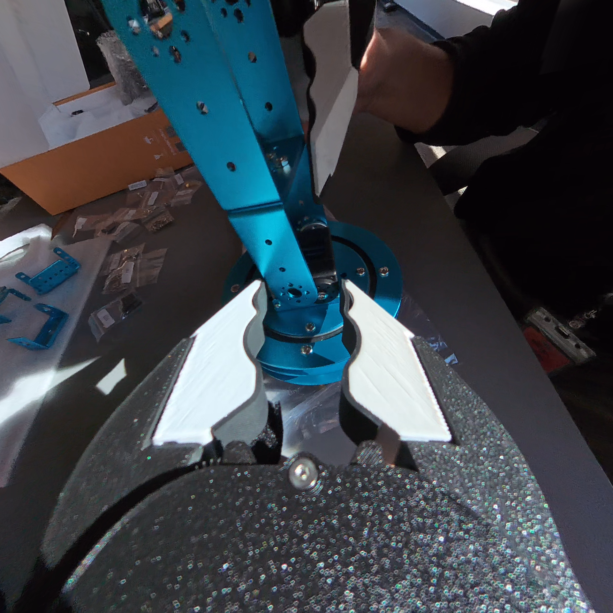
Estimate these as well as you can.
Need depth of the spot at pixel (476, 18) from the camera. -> It's 77.4 in away.
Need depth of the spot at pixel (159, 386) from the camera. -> It's 2.9 in away.
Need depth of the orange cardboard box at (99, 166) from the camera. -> It's 16.7 in away.
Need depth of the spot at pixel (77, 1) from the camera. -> It's 56.6 in away.
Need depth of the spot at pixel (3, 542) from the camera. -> It's 7.3 in away.
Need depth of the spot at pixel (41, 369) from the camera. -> It's 10.5 in away.
